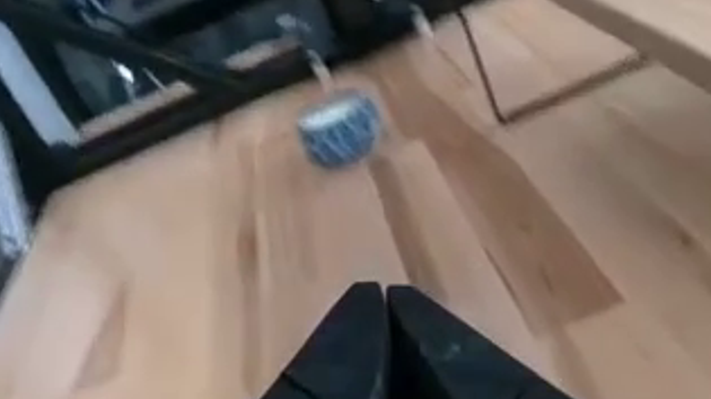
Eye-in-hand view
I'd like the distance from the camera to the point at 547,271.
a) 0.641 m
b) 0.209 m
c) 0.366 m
c
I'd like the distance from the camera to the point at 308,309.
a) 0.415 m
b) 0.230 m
a
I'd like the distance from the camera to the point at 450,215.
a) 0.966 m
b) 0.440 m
b
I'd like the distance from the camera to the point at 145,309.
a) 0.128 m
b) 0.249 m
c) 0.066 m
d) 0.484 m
d
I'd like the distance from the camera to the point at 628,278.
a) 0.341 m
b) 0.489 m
a
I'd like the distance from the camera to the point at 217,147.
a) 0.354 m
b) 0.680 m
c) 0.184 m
b
